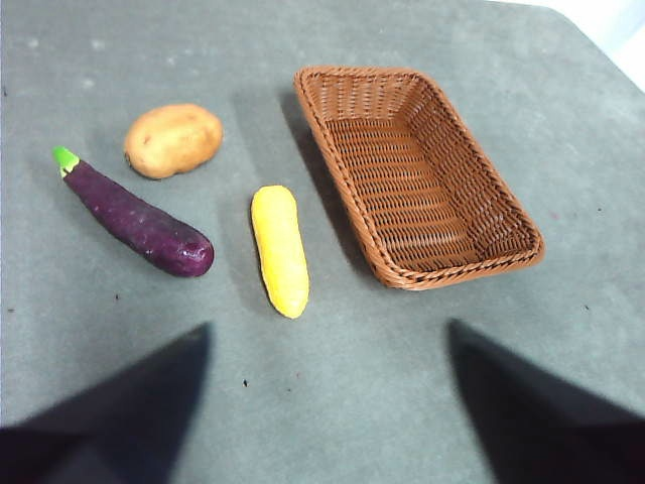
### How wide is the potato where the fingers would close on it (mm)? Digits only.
61

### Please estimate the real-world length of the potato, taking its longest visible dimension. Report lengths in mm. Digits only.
94

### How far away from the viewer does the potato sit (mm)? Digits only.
417

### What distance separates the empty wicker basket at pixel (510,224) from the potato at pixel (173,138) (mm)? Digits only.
342

